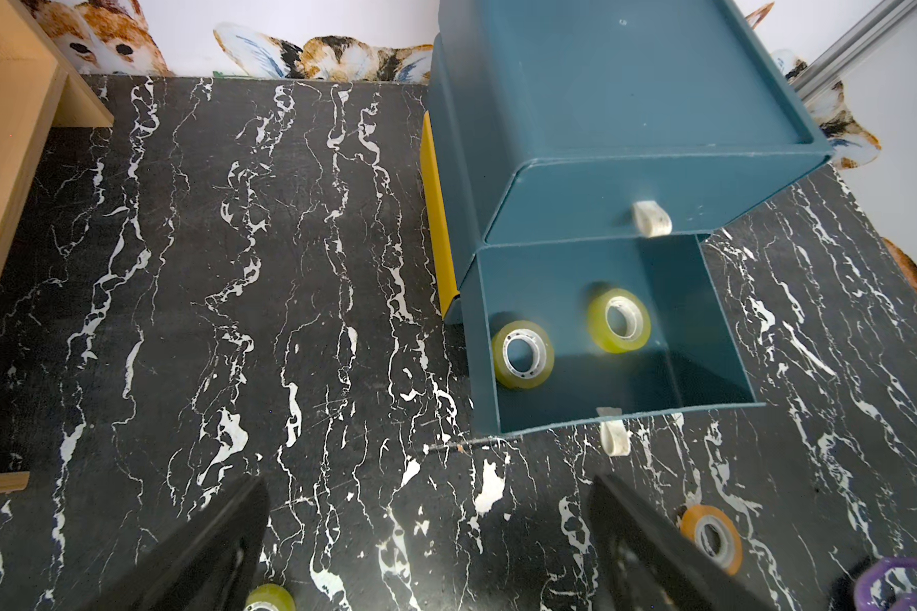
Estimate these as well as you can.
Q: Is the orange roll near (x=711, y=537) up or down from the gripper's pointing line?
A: down
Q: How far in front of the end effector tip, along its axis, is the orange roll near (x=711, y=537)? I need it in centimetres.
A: 13.1 cm
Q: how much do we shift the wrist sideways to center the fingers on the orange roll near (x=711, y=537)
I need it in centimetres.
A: right: 26.3 cm
